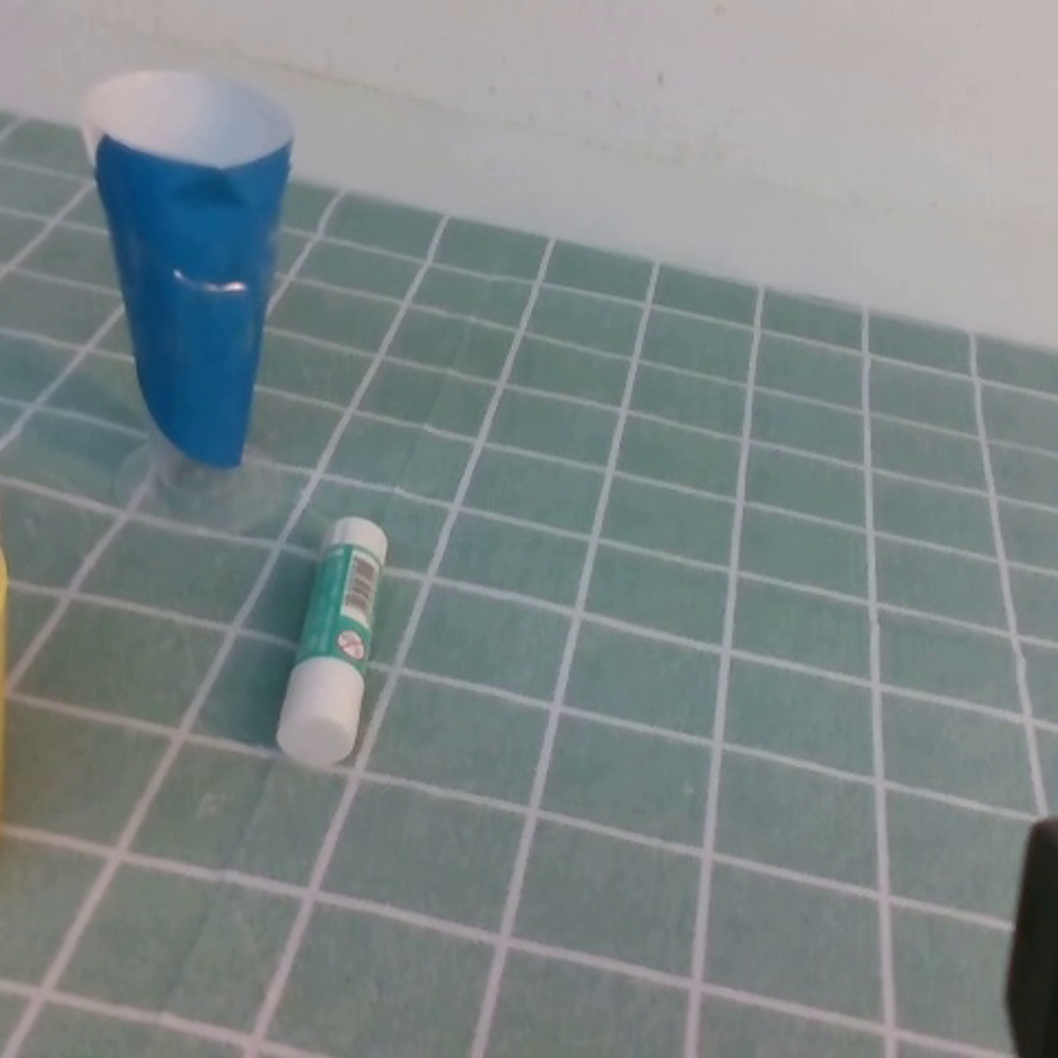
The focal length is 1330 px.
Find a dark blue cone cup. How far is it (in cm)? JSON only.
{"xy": [190, 148], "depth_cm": 37.5}
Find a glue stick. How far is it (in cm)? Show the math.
Location: (318, 726)
Endpoints: (304, 636), (368, 649)
Span in the image = √((368 - 304)² + (649 - 636)²) = 65 px
Actual span ≈ 1.8 cm
Depth = focal length · actual span / span in the image = 1330 · 1.8 / 65 = 36.8 cm
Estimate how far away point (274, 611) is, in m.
0.405
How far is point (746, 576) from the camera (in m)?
0.459
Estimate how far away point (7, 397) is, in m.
0.462
